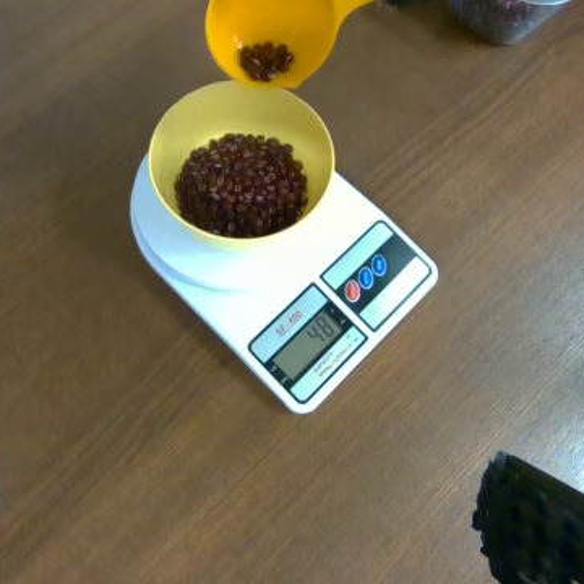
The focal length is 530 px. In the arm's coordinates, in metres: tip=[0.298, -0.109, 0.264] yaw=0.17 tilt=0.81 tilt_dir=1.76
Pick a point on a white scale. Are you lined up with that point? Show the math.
White scale: at (302, 300)
Spot straight below the gripper: (248, 486)
Offset right in the image ≈ 0.038 m
Offset up in the image ≈ 0.124 m
Image right, in the arm's axes = (cos(yaw), sin(yaw)) = (cos(0.17), sin(0.17)) = (0.986, 0.169)
Image up, in the arm's axes = (-sin(yaw), cos(yaw)) = (-0.169, 0.986)
Move = offset right * image right + offset up * image up = 0.038 * (0.986, 0.169) + 0.124 * (-0.169, 0.986) = (0.017, 0.129) m
Goal = tip + move = (0.298, -0.109) + (0.017, 0.129) = (0.315, 0.020) m
Length of the move = sqrt(0.017^2 + 0.129^2) = 0.130 m
Lined up (within 0.02 m)? 0.130 >= 0.02, so no
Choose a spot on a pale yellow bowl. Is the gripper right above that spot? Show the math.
Pale yellow bowl: at (231, 107)
Spot straight below the gripper: (248, 486)
Offset right in the image ≈ -0.014 m
Offset up in the image ≈ 0.252 m
Image right, in the arm's axes = (cos(yaw), sin(yaw)) = (cos(0.17), sin(0.17)) = (0.986, 0.169)
Image up, in the arm's axes = (-sin(yaw), cos(yaw)) = (-0.169, 0.986)
Move = offset right * image right + offset up * image up = -0.014 * (0.986, 0.169) + 0.252 * (-0.169, 0.986) = (-0.056, 0.246) m
Goal = tip + move = (0.298, -0.109) + (-0.056, 0.246) = (0.242, 0.137) m
Length of the move = sqrt((-0.056)^2 + 0.246^2) = 0.252 m
Lined up (within 0.02 m)? 0.252 >= 0.02, so no
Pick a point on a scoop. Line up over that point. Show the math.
Scoop: at (278, 26)
Spot straight below the gripper: (248, 486)
Offset right in the image ≈ 0.014 m
Offset up in the image ≈ 0.219 m
Image right, in the arm's axes = (cos(yaw), sin(yaw)) = (cos(0.17), sin(0.17)) = (0.986, 0.169)
Image up, in the arm's axes = (-sin(yaw), cos(yaw)) = (-0.169, 0.986)
Move = offset right * image right + offset up * image up = 0.014 * (0.986, 0.169) + 0.219 * (-0.169, 0.986) = (-0.023, 0.218) m
Goal = tip + move = (0.298, -0.109) + (-0.023, 0.218) = (0.275, 0.109) m
Length of the move = sqrt((-0.023)^2 + 0.218^2) = 0.219 m
Already lined up (within 0.02 m)? 0.219 >= 0.02, so no
